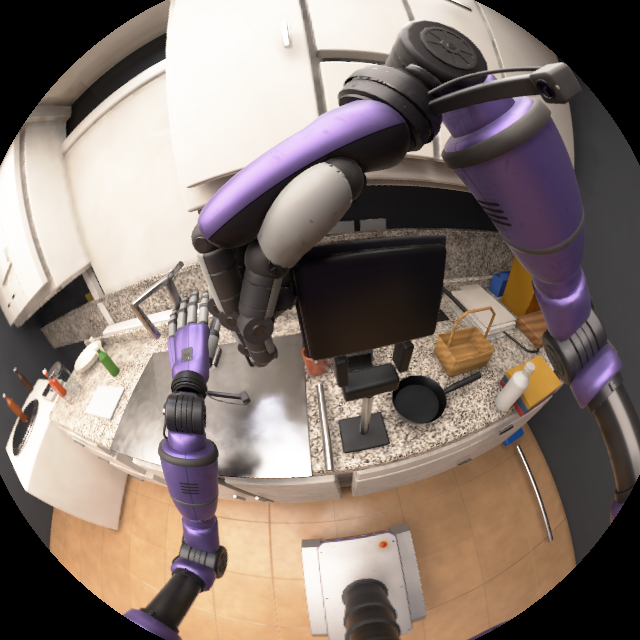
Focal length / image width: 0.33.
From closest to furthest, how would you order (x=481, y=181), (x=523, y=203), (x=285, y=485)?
(x=523, y=203) → (x=481, y=181) → (x=285, y=485)

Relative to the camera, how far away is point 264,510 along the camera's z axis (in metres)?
0.928

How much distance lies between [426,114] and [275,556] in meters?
1.656

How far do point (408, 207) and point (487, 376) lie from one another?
876 millimetres

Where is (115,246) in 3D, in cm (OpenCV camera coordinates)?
(-116.7, -41.9, 77.2)

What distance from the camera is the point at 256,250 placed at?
0.147m

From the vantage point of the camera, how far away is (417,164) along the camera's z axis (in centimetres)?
48.4

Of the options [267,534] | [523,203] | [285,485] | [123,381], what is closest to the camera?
[523,203]

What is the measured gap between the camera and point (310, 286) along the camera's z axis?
21.1cm

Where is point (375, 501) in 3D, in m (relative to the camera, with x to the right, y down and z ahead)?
(0.332, 1.086, 0.928)

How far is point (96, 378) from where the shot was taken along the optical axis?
70.9 centimetres

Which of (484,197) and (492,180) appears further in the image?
(484,197)

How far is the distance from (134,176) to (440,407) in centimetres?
156.4

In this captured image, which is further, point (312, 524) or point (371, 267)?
point (312, 524)

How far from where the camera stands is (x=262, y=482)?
50.5cm

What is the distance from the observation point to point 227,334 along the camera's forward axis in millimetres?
900

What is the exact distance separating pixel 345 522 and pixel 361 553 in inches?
13.10

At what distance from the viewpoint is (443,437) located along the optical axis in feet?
1.440

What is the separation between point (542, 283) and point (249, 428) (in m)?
0.707

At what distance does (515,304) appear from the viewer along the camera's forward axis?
73.9 centimetres

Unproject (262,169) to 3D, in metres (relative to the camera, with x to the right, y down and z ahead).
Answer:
(-0.035, -0.092, 0.106)

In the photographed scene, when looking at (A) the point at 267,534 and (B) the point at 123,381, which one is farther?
(A) the point at 267,534

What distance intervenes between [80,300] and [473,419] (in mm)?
2551
